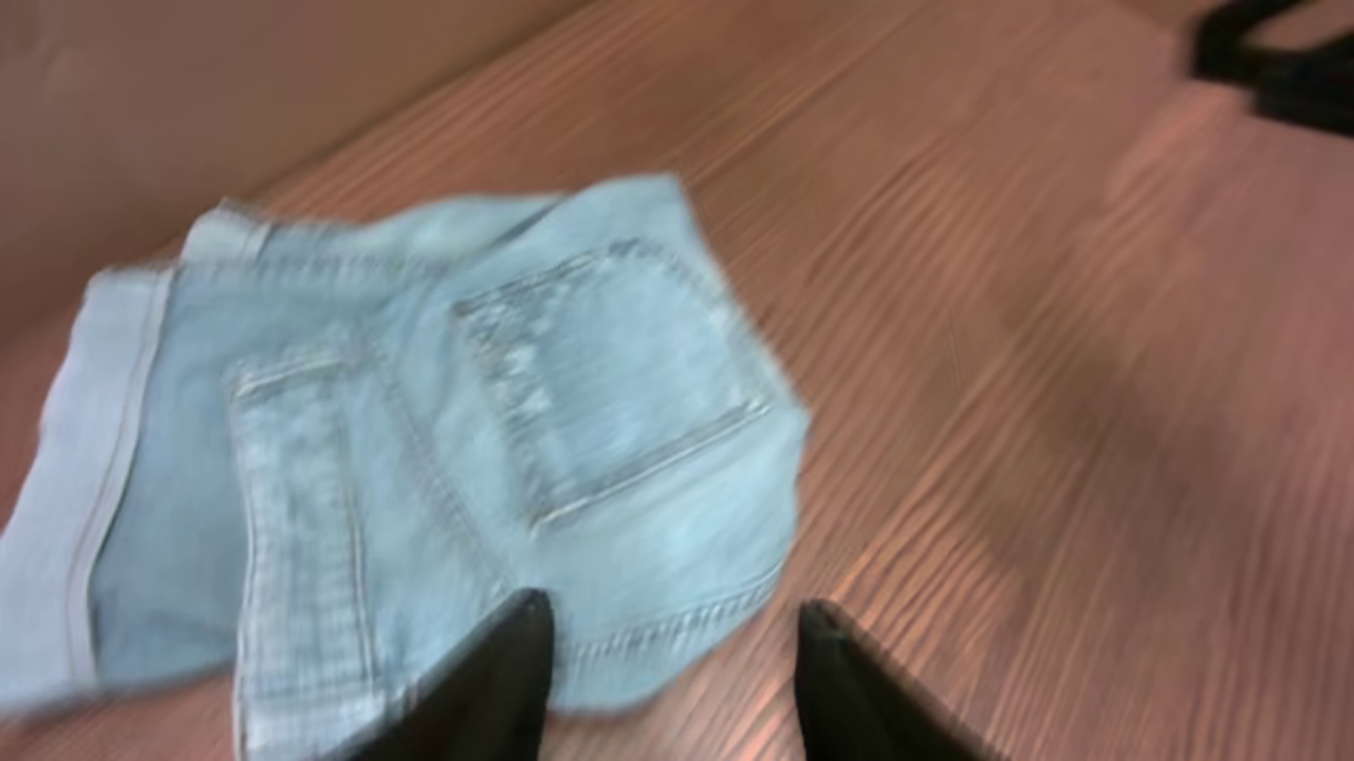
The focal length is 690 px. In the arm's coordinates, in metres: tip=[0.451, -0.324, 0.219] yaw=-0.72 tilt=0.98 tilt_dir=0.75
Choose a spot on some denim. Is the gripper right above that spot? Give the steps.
Denim: at (462, 409)
Going straight down, the gripper lands at: (596, 721)
Error right in the picture ≈ -0.067 m
Error up in the picture ≈ 0.119 m
Picture right, in the arm's axes = (cos(yaw), sin(yaw)) = (cos(-0.72), sin(-0.72)) = (0.752, -0.659)
Picture up, in the arm's axes = (-sin(yaw), cos(yaw)) = (0.659, 0.752)
Move = error right × picture right + error up × picture up = -0.067 × (0.752, -0.659) + 0.119 × (0.659, 0.752) = (0.028, 0.134) m
New position = tip + move = (0.451, -0.324) + (0.028, 0.134) = (0.479, -0.190) m
Length of the move = √(0.028² + 0.134²) = 0.137 m
Lined up (within 0.02 m)? 0.137 ≥ 0.02, so no
